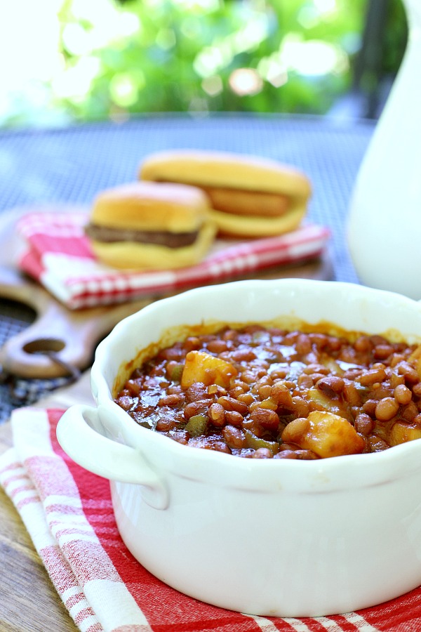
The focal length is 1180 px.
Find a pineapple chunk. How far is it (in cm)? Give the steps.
Position in the image: (324, 435)
Edge pixels: (285, 428), (364, 442)
Span in the image = sqrt((364 - 285)^2 + (442 - 428)^2) = 80 px
Actual span: about 3.4 cm
Distance from the camera = focal length * actual span / span in the image = 1180 * 3.4 / 80 = 50.1 cm
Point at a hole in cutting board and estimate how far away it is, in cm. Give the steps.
Position in the image: (44, 345)
Edge pixels: (22, 347), (64, 344)
Span in the image = sqrt((64 - 22)^2 + (347 - 344)^2) = 42 px
Actual span: about 2.4 cm
Distance from the camera = focal length * actual span / span in the image = 1180 * 2.4 / 42 = 67.4 cm
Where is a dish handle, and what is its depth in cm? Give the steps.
Position in the image: (107, 454)
Edge pixels: (61, 416), (168, 502)
Span in the image = sqrt((168 - 61)^2 + (502 - 416)^2) = 137 px
Actual span: about 5.6 cm
Distance from the camera = focal length * actual span / span in the image = 1180 * 5.6 / 137 = 48.2 cm
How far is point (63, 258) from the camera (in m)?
0.759
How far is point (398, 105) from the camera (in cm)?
62.7
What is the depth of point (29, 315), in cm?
74.1
